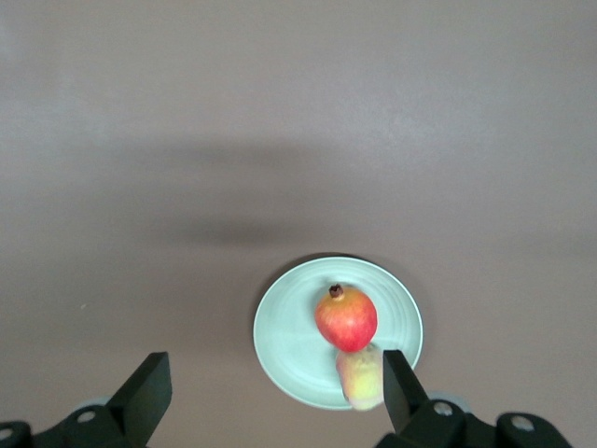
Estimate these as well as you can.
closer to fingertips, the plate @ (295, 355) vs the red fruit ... The red fruit
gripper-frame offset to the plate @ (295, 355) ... Right: 0.6 cm; down: 16.3 cm; forward: 33.0 cm
